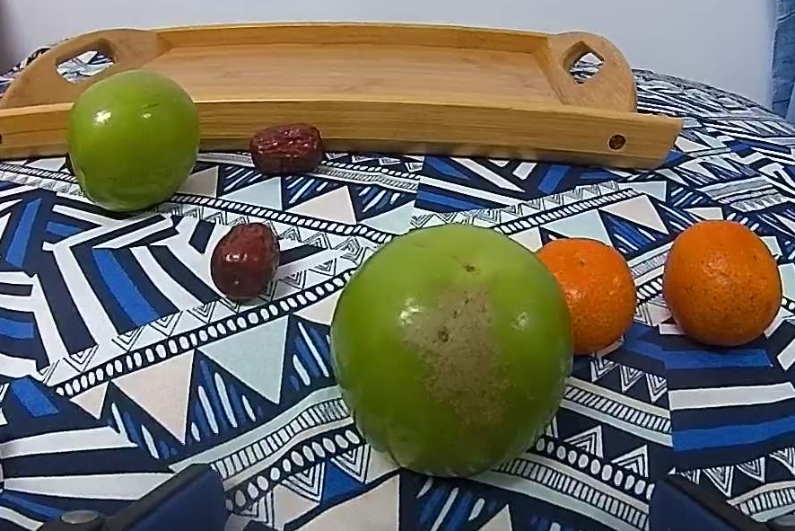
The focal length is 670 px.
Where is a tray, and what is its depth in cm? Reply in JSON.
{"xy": [292, 72], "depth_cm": 40.7}
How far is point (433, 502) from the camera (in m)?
0.154
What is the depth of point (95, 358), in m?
0.183
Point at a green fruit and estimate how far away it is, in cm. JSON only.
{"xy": [451, 343], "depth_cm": 13.1}
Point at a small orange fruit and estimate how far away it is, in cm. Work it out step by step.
Position in the image: (590, 270)
Edge pixels: (573, 238), (614, 341)
Size in the image = sqrt((614 - 573)**2 + (341 - 238)**2) = 111 px
True size ~ 3.1 cm
Depth = focal length * true size / size in the image = 670 * 3.1 / 111 = 18.7 cm
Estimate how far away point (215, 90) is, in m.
0.369
